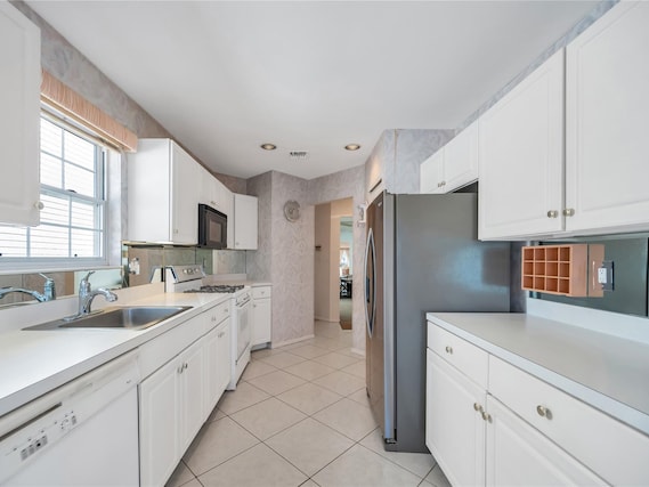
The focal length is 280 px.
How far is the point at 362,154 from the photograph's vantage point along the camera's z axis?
3.36 m

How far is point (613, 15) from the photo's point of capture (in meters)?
0.97

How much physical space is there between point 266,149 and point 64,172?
6.15 feet

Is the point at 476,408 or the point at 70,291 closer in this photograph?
the point at 476,408

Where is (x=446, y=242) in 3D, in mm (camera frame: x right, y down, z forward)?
(740, -7, 1768)

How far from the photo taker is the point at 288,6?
1.32 meters

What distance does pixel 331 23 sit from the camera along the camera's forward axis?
4.70 feet

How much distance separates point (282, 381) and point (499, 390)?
2.11 metres

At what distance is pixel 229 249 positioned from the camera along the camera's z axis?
12.3ft

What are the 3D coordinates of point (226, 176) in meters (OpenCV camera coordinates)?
(-1.44, -0.98, 4.04)

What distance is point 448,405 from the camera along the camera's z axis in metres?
1.45

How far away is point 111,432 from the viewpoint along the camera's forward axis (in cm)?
98

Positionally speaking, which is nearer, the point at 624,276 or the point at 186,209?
the point at 624,276

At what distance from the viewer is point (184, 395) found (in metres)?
1.56

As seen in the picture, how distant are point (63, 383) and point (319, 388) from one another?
217 centimetres

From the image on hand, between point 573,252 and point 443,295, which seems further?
point 443,295

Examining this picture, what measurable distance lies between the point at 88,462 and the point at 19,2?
194 cm

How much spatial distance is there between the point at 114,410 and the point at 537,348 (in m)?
1.59

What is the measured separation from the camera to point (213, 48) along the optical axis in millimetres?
1568

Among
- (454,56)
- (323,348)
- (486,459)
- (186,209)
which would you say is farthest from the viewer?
(323,348)

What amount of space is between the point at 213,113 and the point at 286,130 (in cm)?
67

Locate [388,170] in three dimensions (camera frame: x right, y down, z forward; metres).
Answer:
(0.60, -0.69, 2.71)

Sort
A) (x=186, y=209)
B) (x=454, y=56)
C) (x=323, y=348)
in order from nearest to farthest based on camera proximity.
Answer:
(x=454, y=56)
(x=186, y=209)
(x=323, y=348)
